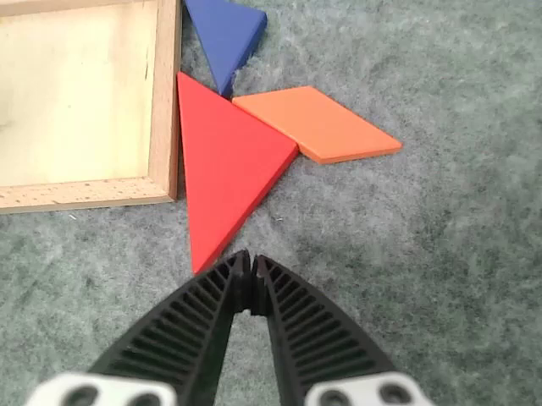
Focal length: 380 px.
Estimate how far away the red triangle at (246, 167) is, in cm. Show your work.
Real size: about 4.4 cm
Edge pixels: (184, 173), (288, 164)
Size in the image = sqrt((288 - 184)^2 + (173 - 164)^2) = 104 px
Distance from the camera = focal length * real size / size in the image = 380 * 4.4 / 104 = 16.1 cm
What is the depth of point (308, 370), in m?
0.082
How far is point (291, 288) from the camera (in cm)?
11.4
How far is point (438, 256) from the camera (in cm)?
15.2
